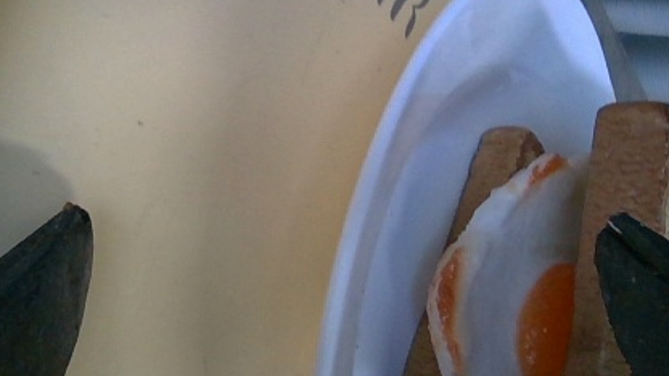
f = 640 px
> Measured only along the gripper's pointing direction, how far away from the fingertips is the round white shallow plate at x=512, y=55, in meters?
0.090 m
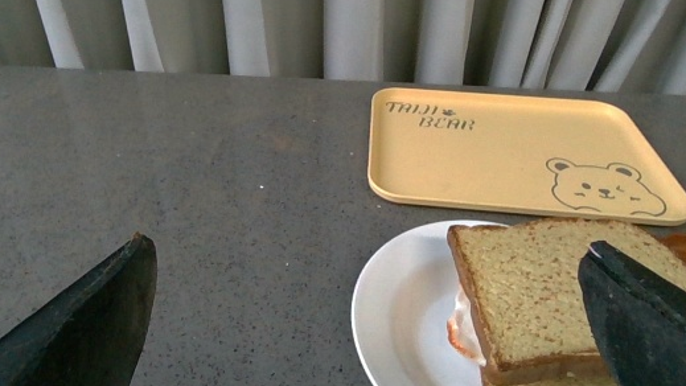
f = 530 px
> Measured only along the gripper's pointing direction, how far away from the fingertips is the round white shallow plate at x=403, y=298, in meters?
0.198 m
